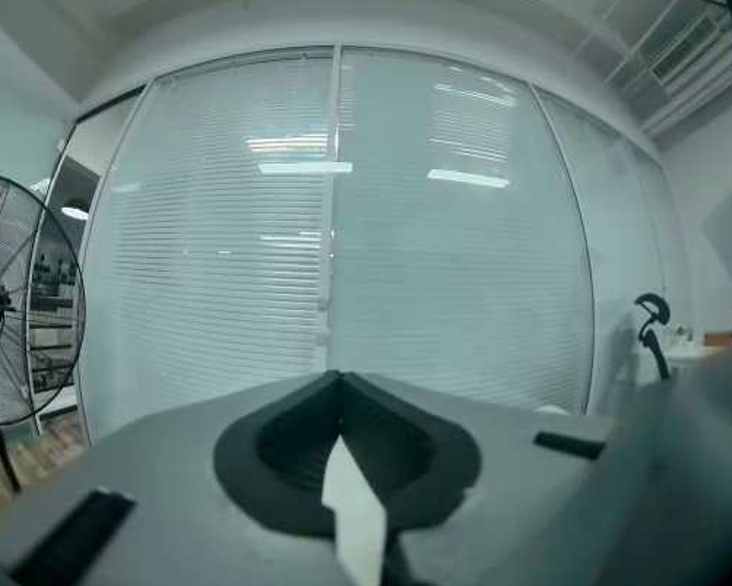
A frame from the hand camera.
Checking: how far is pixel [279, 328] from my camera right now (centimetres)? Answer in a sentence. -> By my estimate, pixel [279, 328] is 58.5 centimetres from the camera.
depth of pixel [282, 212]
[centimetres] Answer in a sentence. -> Pixel [282, 212] appears at a camera distance of 60.8 centimetres.
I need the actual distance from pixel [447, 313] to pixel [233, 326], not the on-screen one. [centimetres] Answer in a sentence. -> The actual distance between pixel [447, 313] and pixel [233, 326] is close to 62.6 centimetres.
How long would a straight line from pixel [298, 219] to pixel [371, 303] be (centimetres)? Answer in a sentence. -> The 3D distance between pixel [298, 219] and pixel [371, 303] comes to 32.8 centimetres.
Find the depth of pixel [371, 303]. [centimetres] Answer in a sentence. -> The depth of pixel [371, 303] is 62.1 centimetres.
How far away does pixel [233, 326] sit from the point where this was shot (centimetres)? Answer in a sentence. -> Pixel [233, 326] sits 57.0 centimetres from the camera.
